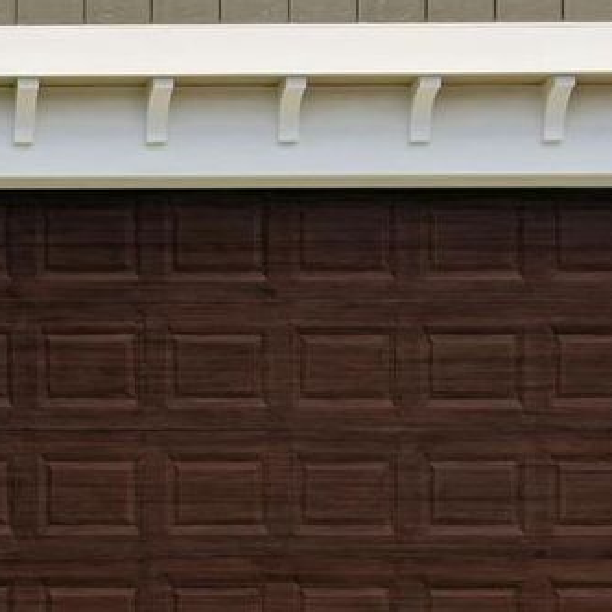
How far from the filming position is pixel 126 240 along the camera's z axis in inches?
374

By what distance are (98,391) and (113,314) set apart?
370mm

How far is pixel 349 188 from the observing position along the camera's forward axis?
30.9ft

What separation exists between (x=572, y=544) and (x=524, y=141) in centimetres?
190

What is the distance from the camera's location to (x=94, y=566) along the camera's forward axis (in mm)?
9429

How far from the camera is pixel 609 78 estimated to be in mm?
9149

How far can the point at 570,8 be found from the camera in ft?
29.8

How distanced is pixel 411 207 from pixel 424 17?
3.03 ft

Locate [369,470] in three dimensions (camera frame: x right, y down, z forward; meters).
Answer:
(0.30, 0.77, 9.39)

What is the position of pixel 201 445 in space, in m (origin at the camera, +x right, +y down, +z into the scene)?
(-0.49, 0.65, 9.43)

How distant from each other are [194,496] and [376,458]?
87 cm

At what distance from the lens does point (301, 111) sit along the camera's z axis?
30.5 ft

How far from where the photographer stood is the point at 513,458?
368 inches

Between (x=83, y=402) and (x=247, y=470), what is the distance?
835 millimetres

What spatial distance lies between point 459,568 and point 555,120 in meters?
2.14

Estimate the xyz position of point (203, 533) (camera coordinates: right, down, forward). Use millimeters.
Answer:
(-477, 1064, 9415)

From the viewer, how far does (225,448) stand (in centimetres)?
943

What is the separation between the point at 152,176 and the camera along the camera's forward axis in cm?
934
